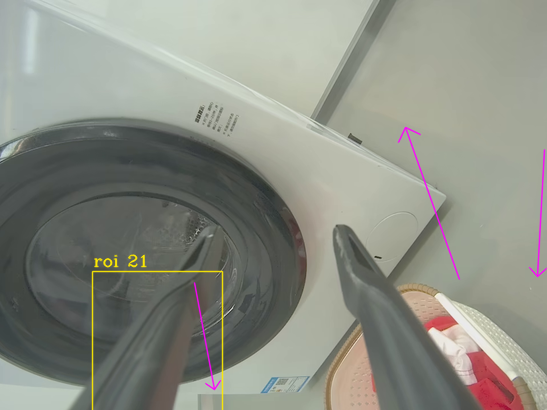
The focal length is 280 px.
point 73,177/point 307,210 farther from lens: Point 307,210
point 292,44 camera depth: 88.9 cm
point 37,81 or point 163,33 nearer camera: Point 37,81
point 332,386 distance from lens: 48.1 cm
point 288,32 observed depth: 87.0 cm
